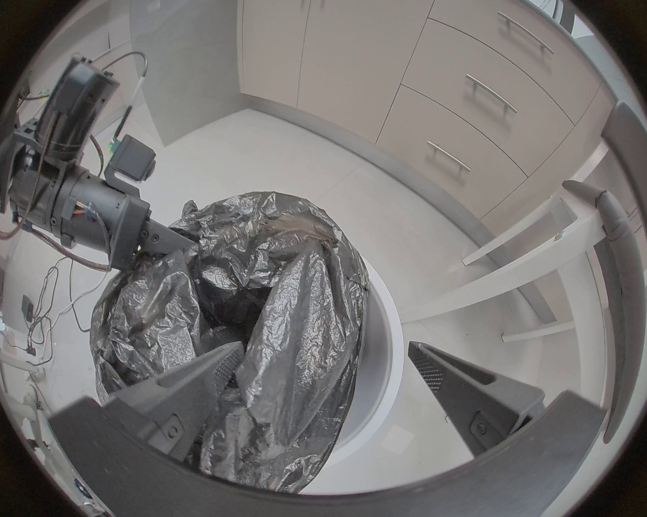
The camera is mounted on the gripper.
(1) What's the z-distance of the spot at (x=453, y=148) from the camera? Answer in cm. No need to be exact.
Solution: 38 cm, roughly.
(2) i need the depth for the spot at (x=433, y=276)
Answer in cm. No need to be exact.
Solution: 47 cm, roughly.
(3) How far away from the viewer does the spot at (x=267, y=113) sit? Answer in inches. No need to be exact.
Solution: The depth is 29 in.
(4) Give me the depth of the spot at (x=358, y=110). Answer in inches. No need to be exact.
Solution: Close to 19 in.
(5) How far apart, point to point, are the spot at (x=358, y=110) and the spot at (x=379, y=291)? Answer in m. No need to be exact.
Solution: Looks like 0.62 m.
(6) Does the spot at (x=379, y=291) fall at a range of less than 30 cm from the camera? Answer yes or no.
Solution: Yes.
